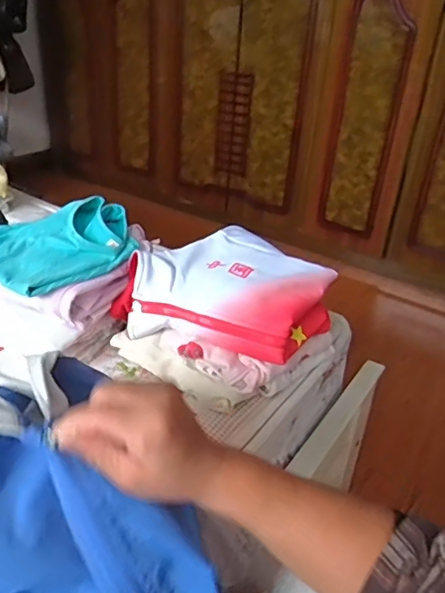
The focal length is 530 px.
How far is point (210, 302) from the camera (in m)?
0.707
